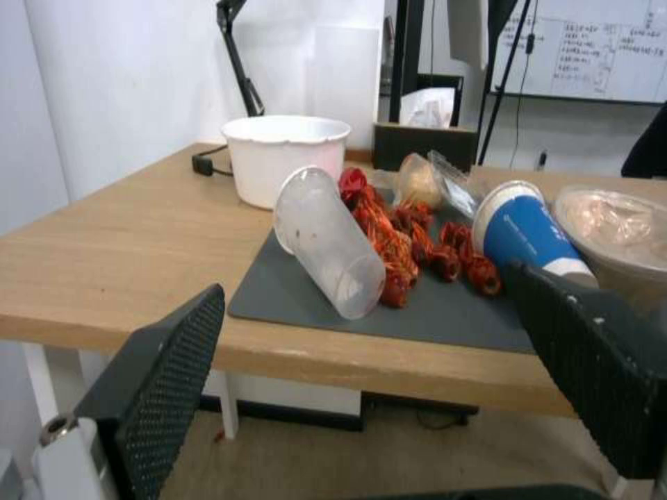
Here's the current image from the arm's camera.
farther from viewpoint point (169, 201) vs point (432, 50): Point (432, 50).
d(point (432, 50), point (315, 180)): 237.3 centimetres.
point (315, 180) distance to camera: 37.0 centimetres.
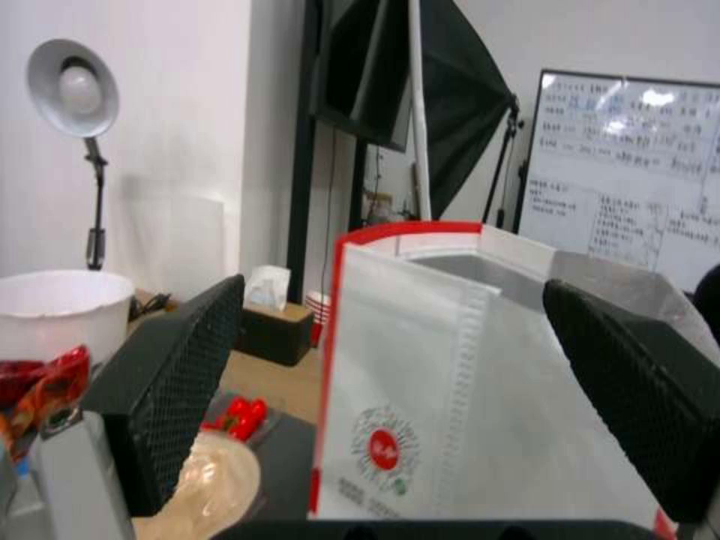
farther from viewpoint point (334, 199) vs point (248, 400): Point (334, 199).
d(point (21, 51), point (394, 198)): 205.5 centimetres.
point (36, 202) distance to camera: 103.7 centimetres.
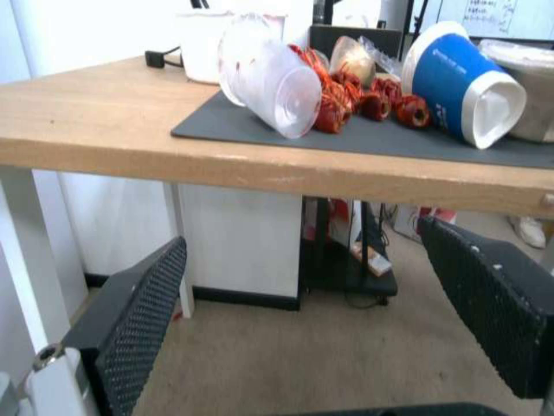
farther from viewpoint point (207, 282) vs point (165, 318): Point (207, 282).
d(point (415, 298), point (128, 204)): 121.4 centimetres.
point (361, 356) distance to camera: 100.6 centimetres.
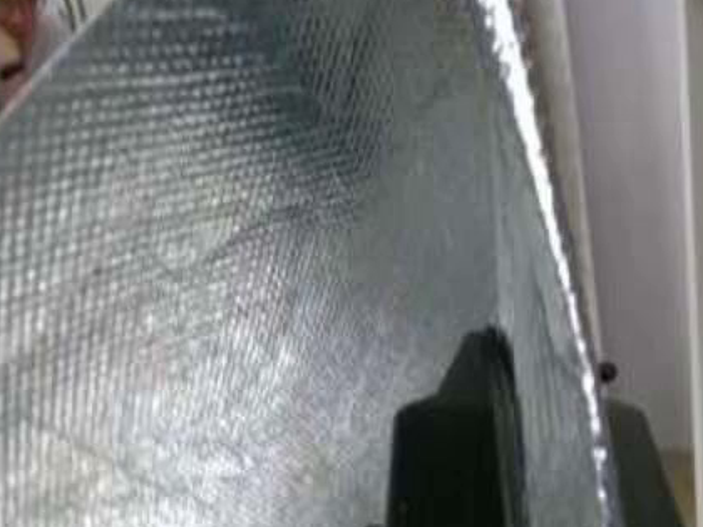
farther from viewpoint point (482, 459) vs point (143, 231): Point (143, 231).
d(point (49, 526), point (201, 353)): 4.1 centimetres.
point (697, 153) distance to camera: 85.5 centimetres.
